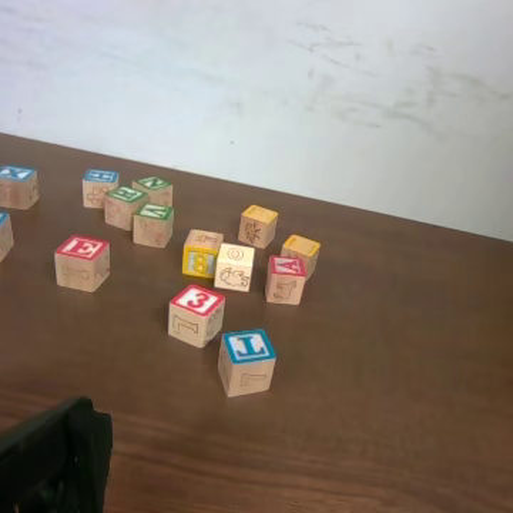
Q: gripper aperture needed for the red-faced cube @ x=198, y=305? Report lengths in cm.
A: 3.9 cm wide.
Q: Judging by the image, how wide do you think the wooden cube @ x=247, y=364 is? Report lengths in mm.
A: My estimate is 39 mm.
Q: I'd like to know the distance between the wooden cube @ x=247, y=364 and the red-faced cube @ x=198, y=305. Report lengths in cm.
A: 6.4 cm or so.
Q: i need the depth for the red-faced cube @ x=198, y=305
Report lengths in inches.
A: Close to 13.1 in.
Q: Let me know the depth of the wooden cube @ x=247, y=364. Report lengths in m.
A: That's 0.297 m.
